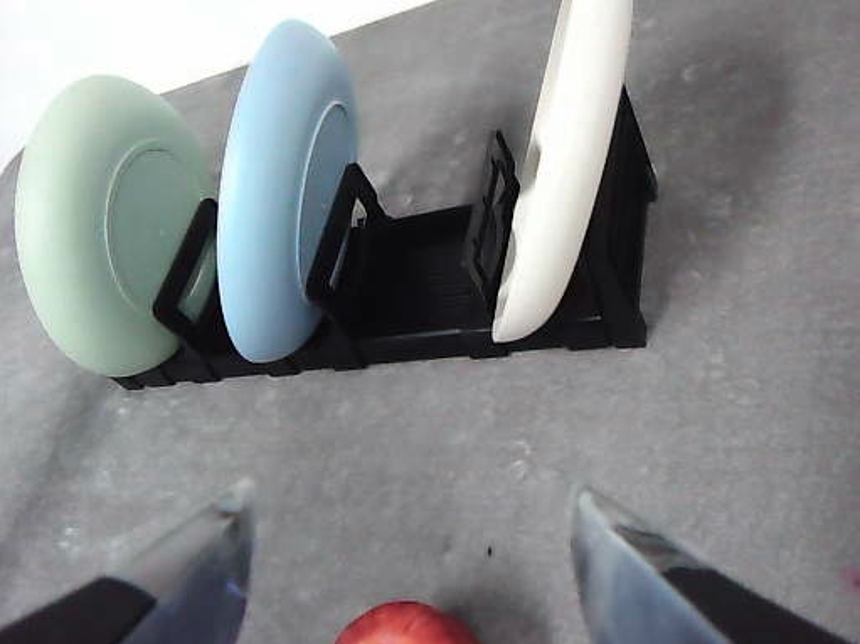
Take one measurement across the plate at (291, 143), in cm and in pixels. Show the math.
Actual span ≈ 18.1 cm
Edge pixels: (245, 357), (317, 31)
Span in the image = √((317 - 245)² + (357 - 31)²) = 334 px
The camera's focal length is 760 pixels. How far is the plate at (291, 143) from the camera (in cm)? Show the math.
Depth = focal length · actual span / span in the image = 760 · 18.1 / 334 = 41.2 cm
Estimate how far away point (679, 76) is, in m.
0.50
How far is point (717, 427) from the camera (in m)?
0.36
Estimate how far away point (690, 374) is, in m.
0.38
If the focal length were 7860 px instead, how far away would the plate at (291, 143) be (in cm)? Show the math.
Depth = focal length · actual span / span in the image = 7860 · 18.1 / 334 = 425.9 cm
